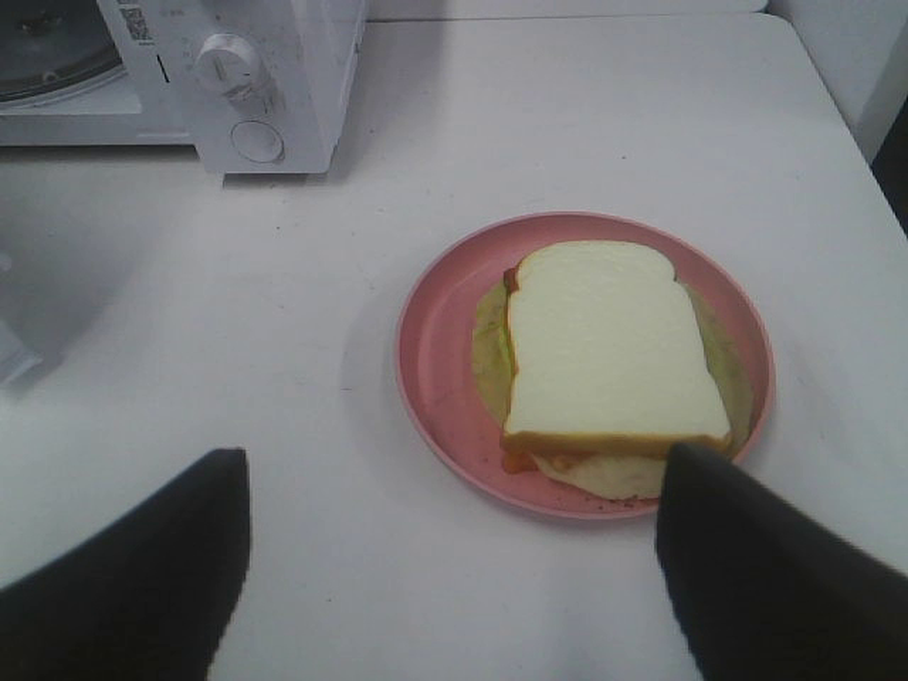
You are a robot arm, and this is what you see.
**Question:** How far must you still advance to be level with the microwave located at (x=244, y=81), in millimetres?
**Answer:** About 371 millimetres.

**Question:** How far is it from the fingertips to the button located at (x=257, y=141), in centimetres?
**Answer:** About 43.3 centimetres.

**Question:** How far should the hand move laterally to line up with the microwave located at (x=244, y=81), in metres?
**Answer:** 0.123 metres left.

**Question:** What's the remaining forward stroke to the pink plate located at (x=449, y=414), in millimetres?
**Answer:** About 254 millimetres.

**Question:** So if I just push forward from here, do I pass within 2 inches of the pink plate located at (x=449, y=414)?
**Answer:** No.

